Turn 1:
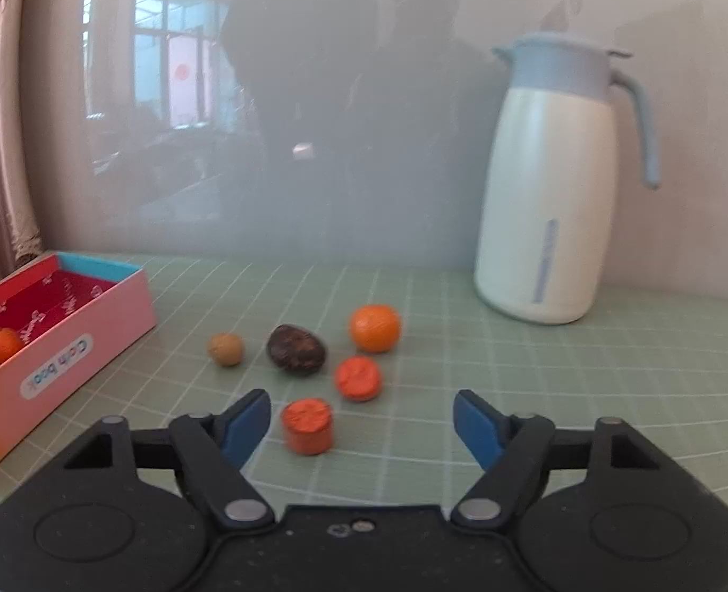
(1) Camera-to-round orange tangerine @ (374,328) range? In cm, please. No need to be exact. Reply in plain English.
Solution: Depth: 30 centimetres.
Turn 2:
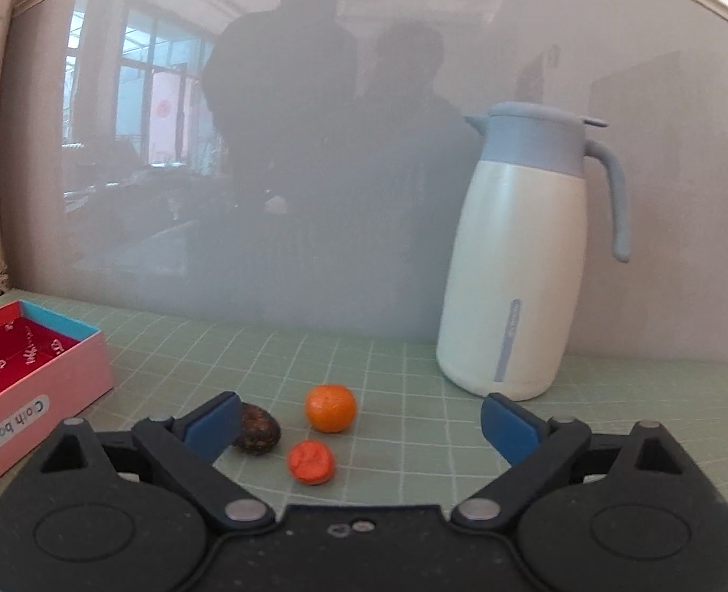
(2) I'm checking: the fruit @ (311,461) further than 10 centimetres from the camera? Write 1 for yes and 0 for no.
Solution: 1
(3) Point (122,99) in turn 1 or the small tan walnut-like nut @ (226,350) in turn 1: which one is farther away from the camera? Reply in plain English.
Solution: Point (122,99) in turn 1 is more distant.
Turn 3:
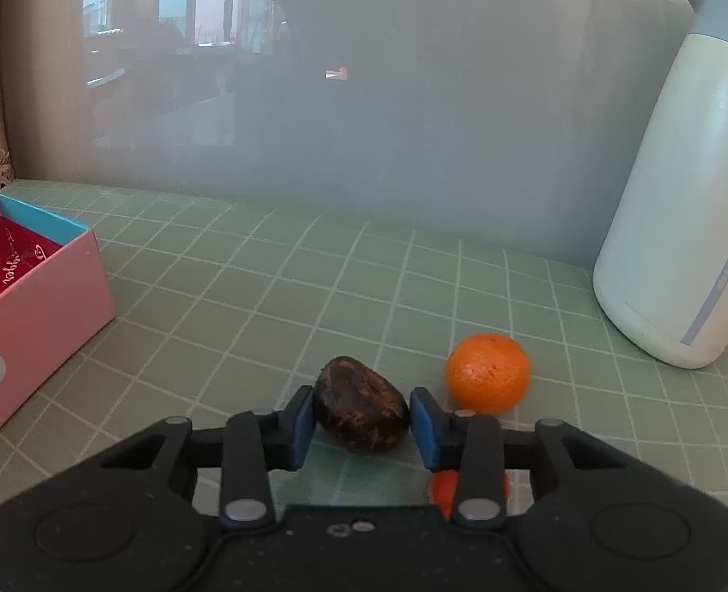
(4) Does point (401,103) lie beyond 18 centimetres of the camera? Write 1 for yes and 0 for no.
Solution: 1
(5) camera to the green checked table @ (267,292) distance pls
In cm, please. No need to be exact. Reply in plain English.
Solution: Close to 24 centimetres.
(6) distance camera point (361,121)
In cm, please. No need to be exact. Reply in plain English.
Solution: 31 centimetres, roughly.
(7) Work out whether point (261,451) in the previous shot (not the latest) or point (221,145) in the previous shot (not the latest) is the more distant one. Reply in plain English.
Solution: Point (221,145) in the previous shot (not the latest) is deeper.
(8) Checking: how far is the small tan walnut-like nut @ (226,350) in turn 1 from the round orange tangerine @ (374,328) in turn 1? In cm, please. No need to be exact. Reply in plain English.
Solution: 12 centimetres or so.
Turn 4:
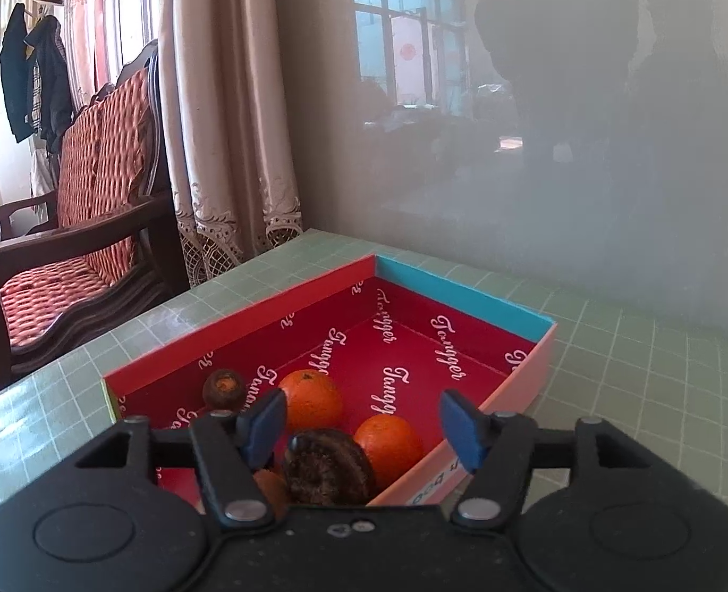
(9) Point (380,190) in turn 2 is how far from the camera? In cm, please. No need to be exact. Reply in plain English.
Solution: Around 44 centimetres.
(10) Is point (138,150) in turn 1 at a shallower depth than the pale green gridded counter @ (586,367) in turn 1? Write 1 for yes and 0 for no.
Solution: 0
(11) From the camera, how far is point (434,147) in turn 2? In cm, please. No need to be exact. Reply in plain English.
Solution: Maybe 42 centimetres.
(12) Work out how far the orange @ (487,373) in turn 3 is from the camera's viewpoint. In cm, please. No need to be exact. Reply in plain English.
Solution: It's 16 centimetres away.
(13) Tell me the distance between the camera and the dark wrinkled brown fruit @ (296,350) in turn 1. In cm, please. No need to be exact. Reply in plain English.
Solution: Around 28 centimetres.
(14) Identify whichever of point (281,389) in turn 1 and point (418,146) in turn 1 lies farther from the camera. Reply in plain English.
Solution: Point (418,146) in turn 1.
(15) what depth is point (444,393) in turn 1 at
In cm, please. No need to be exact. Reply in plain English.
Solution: Point (444,393) in turn 1 sits about 28 centimetres away.
